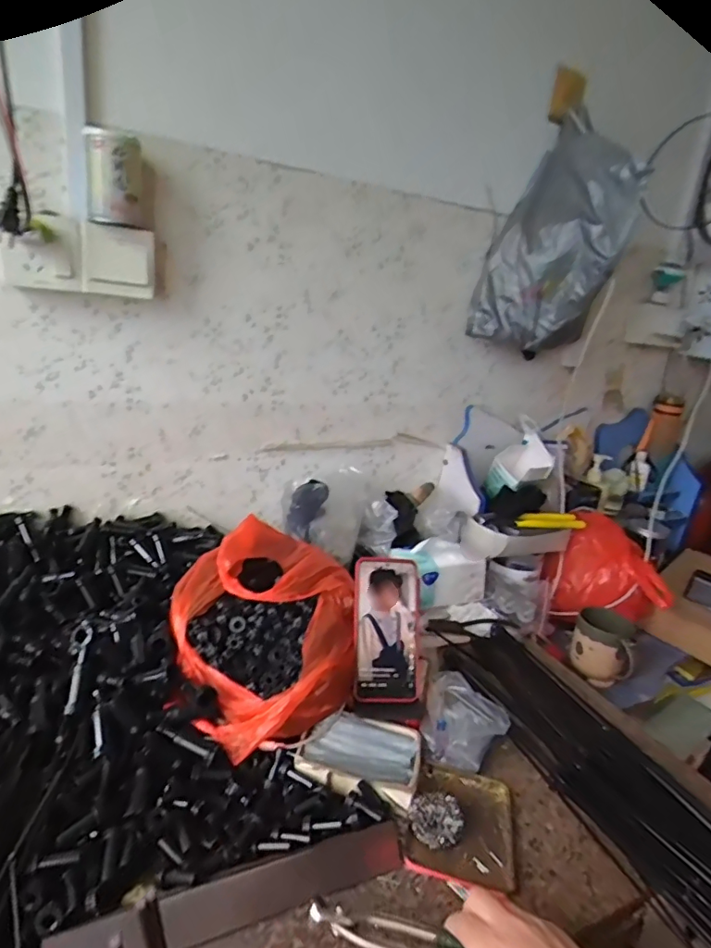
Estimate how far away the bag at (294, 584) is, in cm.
61.8
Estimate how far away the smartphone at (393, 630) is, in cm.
62.0
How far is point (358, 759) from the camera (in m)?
0.557
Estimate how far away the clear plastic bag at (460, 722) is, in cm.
62.1
